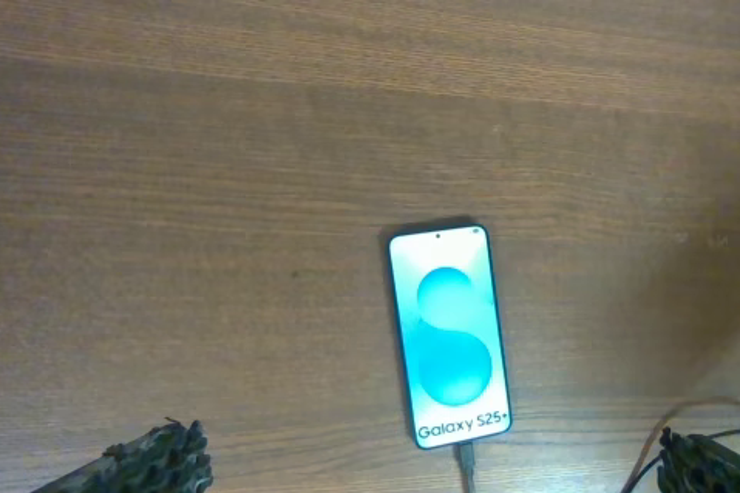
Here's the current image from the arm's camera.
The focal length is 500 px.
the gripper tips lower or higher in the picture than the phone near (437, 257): Lower.
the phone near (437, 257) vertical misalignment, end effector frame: 0.073 m down.
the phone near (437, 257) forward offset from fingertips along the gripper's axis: 0.262 m.
